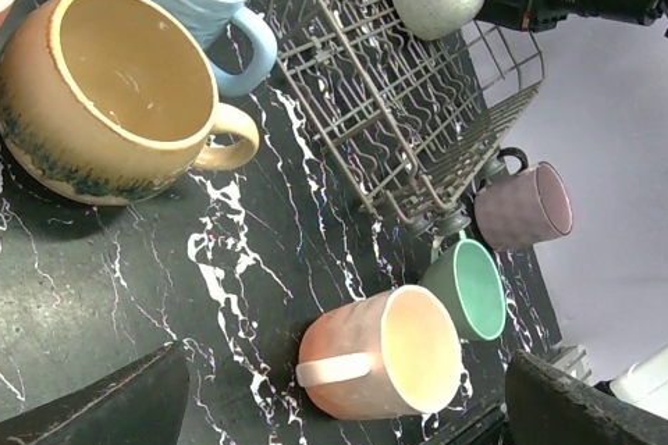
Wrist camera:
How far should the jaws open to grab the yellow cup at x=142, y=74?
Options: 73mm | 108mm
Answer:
108mm
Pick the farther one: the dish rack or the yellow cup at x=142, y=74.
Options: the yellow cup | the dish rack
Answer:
the dish rack
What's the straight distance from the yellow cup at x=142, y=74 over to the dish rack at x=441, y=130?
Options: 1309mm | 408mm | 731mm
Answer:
408mm
